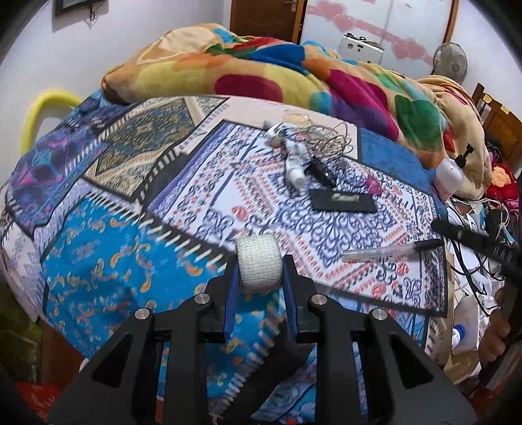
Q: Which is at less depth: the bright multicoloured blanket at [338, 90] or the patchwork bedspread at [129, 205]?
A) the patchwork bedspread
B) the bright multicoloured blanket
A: A)
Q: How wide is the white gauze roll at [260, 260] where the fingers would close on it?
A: 2.4 cm.
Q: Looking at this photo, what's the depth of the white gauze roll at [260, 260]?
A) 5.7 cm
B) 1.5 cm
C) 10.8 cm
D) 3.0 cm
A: C)
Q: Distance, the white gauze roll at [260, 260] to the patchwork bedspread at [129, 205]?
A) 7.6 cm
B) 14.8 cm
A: B)
